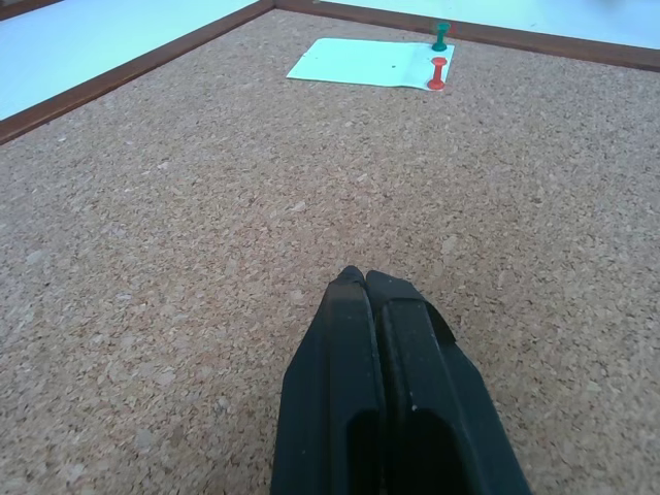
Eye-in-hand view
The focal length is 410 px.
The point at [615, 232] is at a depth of one hundred eighteen millimetres.
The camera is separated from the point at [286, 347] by one hundred millimetres.
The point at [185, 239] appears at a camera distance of one hundred twenty-eight millimetres.
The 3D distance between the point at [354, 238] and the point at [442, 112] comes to eighty-one millimetres.
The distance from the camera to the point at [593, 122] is one hundred fifty-six millimetres.
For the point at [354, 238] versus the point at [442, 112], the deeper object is the point at [442, 112].
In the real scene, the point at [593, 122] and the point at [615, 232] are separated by sixty-two millimetres, point to point.
